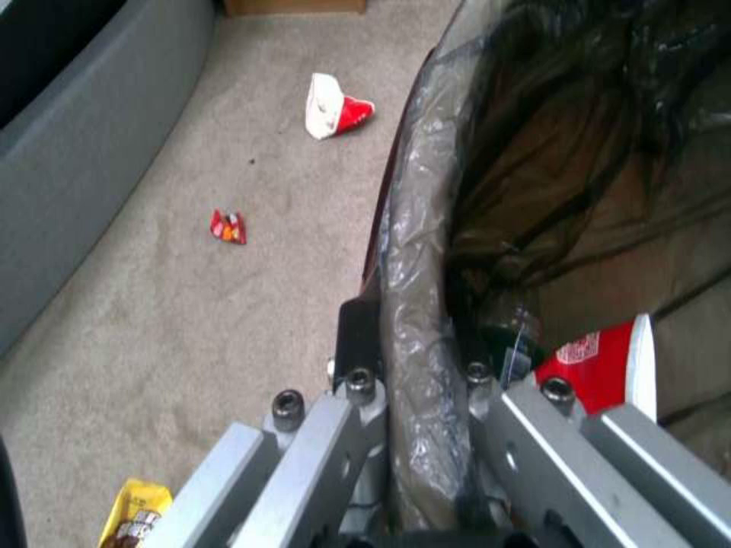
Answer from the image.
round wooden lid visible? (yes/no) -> No
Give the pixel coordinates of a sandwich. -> Not in the image
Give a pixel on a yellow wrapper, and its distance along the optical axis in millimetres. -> (134, 521), 472 mm
